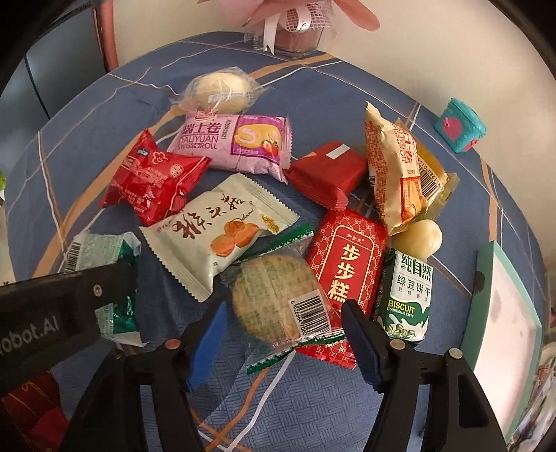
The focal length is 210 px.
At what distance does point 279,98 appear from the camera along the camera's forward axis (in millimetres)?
219

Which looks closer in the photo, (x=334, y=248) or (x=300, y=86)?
(x=334, y=248)

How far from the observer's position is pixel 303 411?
105 mm

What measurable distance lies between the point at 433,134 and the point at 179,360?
425 mm

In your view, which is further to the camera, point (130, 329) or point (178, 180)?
point (178, 180)

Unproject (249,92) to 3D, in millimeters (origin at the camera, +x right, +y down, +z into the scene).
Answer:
(-30, -144, 163)

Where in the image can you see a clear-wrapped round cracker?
(278,306)

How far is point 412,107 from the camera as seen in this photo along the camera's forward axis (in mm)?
291

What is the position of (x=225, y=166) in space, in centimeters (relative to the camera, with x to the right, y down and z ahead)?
(-4.4, -6.1, 15.5)

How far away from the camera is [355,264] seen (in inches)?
5.47

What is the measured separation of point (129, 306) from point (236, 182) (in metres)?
0.110

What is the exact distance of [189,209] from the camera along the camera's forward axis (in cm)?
12.9

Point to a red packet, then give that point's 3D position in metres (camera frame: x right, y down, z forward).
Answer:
(347,264), at (0.044, 0.013, 0.138)

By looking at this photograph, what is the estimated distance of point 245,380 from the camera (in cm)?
10.9

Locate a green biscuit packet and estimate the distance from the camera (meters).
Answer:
(407, 299), 0.119 meters

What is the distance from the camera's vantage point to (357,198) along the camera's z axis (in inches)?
6.91

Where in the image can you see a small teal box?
[458, 124]

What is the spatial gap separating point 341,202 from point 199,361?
128mm

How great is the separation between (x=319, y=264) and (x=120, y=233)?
0.150 m

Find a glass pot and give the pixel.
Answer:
(295, 31)

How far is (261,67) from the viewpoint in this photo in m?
0.254

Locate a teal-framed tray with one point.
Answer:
(487, 277)

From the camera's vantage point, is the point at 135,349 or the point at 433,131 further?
the point at 433,131
